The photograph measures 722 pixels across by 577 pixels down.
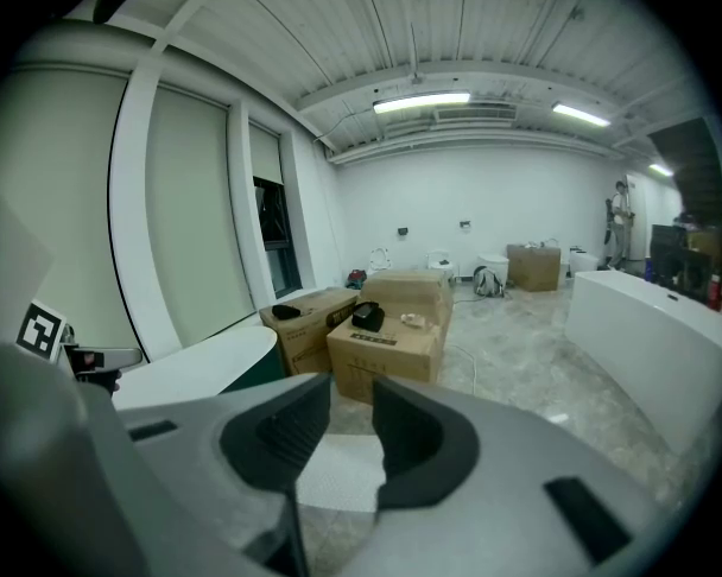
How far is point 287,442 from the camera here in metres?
0.07

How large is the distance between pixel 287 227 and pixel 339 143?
2084mm

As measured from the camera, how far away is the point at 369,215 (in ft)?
10.78

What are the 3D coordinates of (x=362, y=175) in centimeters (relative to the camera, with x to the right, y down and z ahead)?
(5.1, -218.4, 311.5)

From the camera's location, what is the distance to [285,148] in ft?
6.11

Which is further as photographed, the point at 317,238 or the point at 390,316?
the point at 317,238

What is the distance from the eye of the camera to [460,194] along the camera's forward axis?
2792 millimetres

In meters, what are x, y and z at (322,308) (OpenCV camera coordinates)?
(-0.257, 0.131, 1.168)

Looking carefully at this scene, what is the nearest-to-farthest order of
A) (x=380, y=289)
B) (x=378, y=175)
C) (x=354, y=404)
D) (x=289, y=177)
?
(x=354, y=404)
(x=380, y=289)
(x=289, y=177)
(x=378, y=175)

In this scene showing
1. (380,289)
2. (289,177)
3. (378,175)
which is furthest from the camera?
(378,175)

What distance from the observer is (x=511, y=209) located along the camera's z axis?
101.94 inches

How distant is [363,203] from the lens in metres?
3.25

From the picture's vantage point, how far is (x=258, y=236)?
1.39 m

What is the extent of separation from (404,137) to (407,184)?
32.67 inches

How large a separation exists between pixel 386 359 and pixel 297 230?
1.96 metres

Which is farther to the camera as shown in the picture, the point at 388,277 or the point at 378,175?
the point at 378,175

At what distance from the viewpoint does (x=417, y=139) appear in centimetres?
241.3

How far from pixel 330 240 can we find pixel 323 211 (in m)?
0.45

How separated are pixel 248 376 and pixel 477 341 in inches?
66.22

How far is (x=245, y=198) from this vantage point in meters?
1.27

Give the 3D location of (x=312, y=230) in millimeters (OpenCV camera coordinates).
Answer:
(-634, -768, 2262)

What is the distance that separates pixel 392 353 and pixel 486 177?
359.5cm

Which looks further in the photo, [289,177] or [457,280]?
[457,280]
